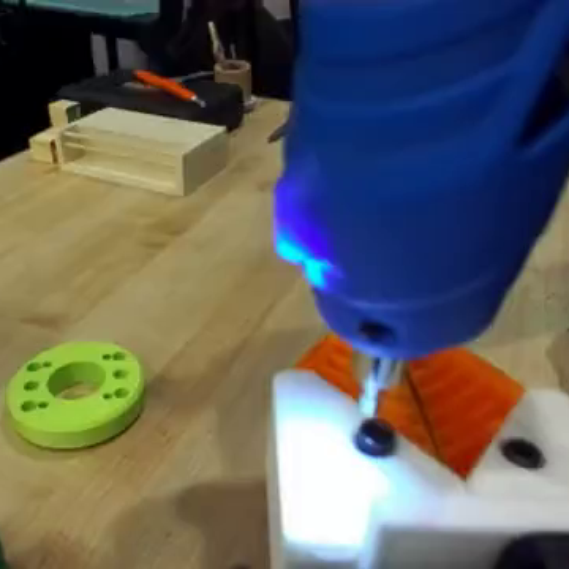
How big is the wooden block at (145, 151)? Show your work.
Physical size ≈ 21.6 cm
Opposite edges: (57, 136), (225, 165)
Apparent size = √((225 − 57)² + (165 − 136)²) = 170 px
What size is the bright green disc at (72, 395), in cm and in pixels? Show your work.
Physical size ≈ 8.7 cm
Opposite edges: (7, 395), (143, 395)
Apparent size = 143 − 7 = 136 px
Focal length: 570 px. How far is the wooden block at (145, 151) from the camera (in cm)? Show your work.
Distance = focal length × physical size / apparent size = 570 × 21.6 / 170 = 72.4 cm
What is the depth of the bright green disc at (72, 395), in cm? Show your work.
Distance = focal length × physical size / apparent size = 570 × 8.7 / 136 = 36.5 cm
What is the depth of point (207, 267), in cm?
54.5
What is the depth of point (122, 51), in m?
2.442
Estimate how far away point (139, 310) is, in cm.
48.4
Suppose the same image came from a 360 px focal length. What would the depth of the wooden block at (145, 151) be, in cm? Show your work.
Distance = focal length × physical size / apparent size = 360 × 21.6 / 170 = 45.7 cm
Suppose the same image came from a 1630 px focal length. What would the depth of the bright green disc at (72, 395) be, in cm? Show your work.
Distance = focal length × physical size / apparent size = 1630 × 8.7 / 136 = 104.3 cm
